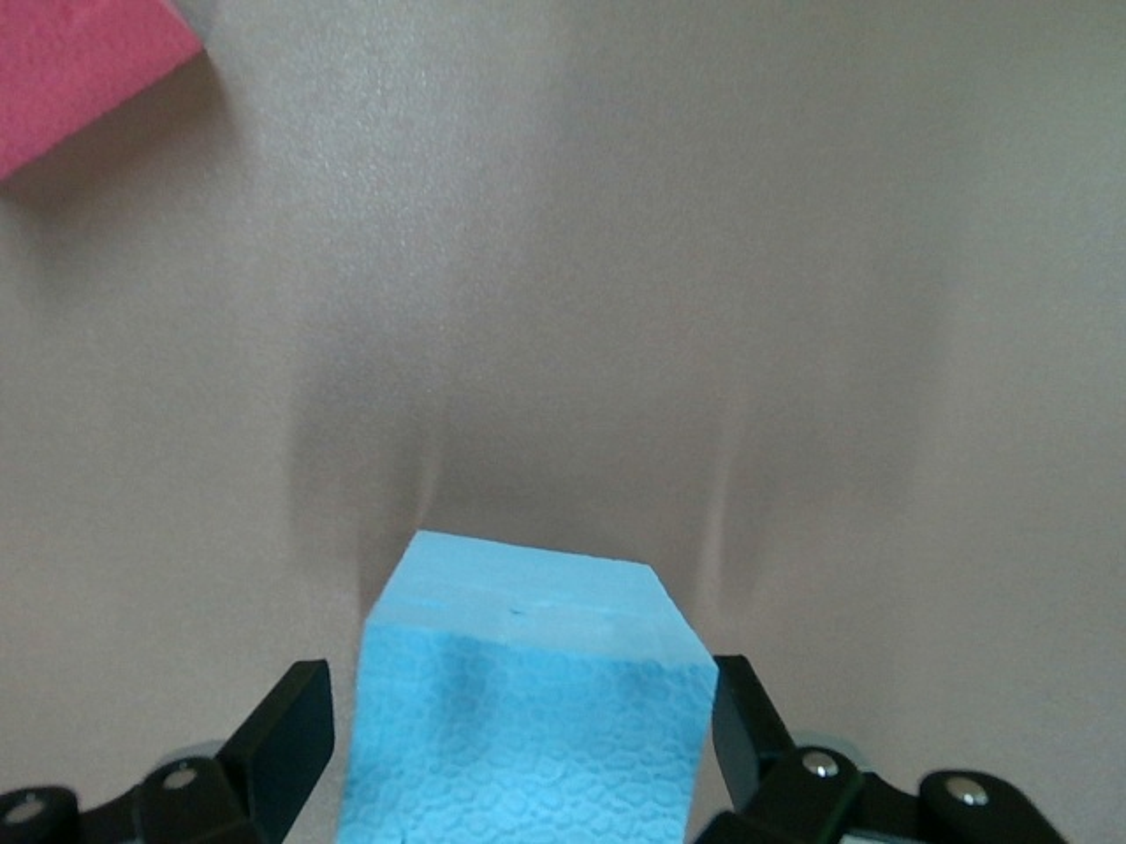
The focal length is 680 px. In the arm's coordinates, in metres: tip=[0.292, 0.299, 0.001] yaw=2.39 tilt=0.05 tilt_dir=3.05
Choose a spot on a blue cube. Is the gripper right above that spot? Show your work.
Blue cube: pixel (523, 697)
Spot straight below the gripper: (522, 672)
Offset right in the picture ≈ 0.001 m
Offset up in the picture ≈ 0.022 m (measured in the arm's xy plane; from this camera angle, the point appears below the landing spot)
Picture right, in the arm's axes = (cos(yaw), sin(yaw)) = (cos(2.39), sin(2.39)) = (-0.731, 0.683)
Picture up, in the arm's axes = (-sin(yaw), cos(yaw)) = (-0.683, -0.731)
Move = offset right * picture right + offset up * picture up = 0.001 * (-0.731, 0.683) + 0.022 * (-0.683, -0.731) = (-0.016, -0.015) m
New position = tip + move = (0.292, 0.299) + (-0.016, -0.015) = (0.276, 0.284) m
Distance to move = sqrt((-0.016)^2 + (-0.015)^2) = 0.022 m
Lined up (within 0.02 m)? 0.022 >= 0.02, so no
